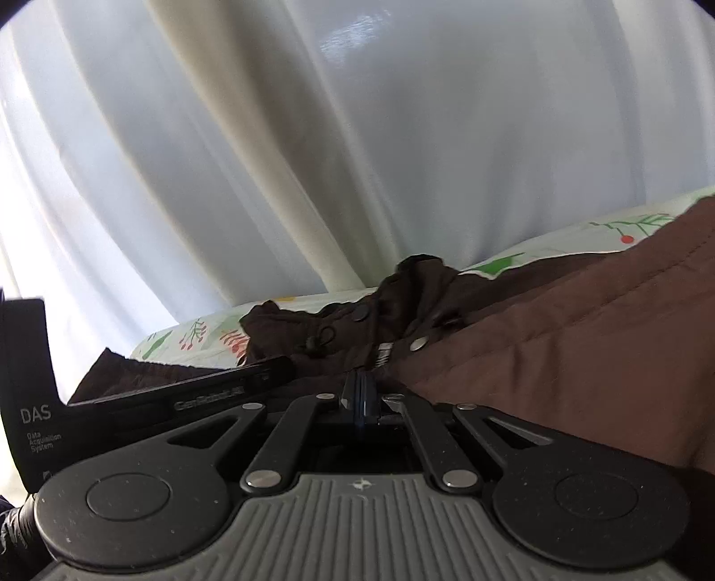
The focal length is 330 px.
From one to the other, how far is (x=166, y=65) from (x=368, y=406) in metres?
0.482

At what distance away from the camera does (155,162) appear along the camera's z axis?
0.401 meters

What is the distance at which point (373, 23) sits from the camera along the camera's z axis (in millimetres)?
245

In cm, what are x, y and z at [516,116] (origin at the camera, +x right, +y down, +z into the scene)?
(15.9, -18.8, 27.9)

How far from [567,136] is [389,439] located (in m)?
0.352

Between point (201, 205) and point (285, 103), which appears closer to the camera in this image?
point (285, 103)

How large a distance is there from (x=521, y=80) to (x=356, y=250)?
28.5cm

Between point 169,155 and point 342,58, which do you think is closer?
point 342,58

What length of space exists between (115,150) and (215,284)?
30.3cm

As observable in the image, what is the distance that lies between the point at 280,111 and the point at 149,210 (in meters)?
0.314

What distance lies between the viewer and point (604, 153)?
0.267m

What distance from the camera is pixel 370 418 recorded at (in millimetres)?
92

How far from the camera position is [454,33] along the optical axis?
23.8cm

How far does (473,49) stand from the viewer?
0.802 ft

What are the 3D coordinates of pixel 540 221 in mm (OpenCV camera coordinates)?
(209, -89, 343)

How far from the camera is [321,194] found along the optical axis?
0.376 m

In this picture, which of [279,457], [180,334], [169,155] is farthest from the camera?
[180,334]

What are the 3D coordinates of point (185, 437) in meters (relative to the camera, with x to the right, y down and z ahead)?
(-0.043, 0.034, 0.066)

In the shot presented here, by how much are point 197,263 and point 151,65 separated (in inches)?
13.02

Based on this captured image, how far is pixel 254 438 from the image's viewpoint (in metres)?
0.073

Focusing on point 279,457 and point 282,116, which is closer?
point 279,457

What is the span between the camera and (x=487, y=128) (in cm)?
29.6

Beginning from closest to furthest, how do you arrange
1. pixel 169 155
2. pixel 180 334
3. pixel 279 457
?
pixel 279 457, pixel 169 155, pixel 180 334
